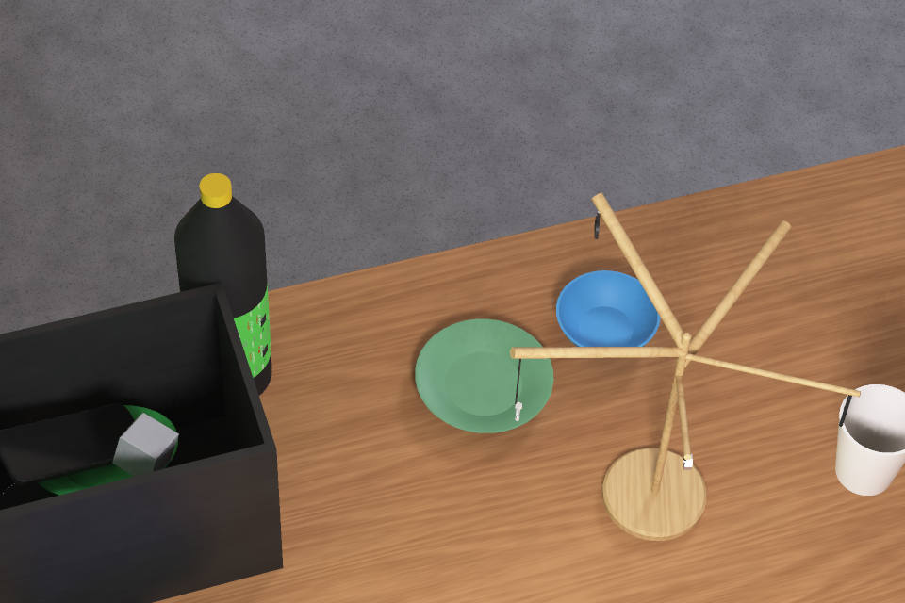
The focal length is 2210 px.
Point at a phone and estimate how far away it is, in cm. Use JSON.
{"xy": [63, 444], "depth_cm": 210.5}
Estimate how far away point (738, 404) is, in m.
2.340
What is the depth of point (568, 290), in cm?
238.5
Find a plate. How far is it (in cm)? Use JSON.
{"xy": [482, 376], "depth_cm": 234.5}
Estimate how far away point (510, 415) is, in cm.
231.0
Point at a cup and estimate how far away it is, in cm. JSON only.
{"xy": [874, 432], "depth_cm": 213.3}
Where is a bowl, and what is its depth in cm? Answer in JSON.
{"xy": [606, 311], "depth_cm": 240.2}
